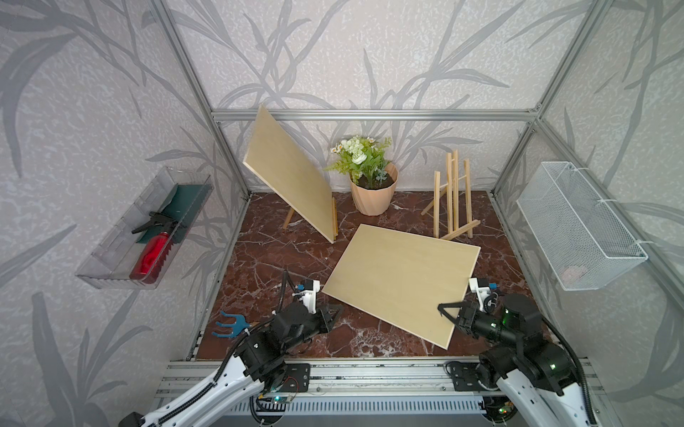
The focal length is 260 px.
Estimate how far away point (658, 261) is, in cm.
57.7
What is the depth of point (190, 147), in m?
0.886
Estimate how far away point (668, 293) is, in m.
0.549
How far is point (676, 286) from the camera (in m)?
0.538
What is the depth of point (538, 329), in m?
0.532
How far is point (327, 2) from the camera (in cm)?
72.8
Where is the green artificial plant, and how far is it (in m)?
(366, 159), 0.933 m
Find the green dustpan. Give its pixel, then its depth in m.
(181, 210), 0.726 m
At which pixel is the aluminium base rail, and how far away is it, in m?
(339, 393), 0.733 m
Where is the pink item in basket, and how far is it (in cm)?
(570, 274), 72.7 cm
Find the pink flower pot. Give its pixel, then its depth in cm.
(368, 202), 104.0 cm
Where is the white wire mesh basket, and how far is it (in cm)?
(593, 248), 61.7 cm
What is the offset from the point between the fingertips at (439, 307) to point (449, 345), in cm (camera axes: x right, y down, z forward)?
0.8, 7.2, -5.8
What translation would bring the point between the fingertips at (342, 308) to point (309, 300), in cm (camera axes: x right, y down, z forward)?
-8.5, -4.3, -5.8
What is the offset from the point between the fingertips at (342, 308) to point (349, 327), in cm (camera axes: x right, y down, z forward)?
1.8, 8.7, 7.5
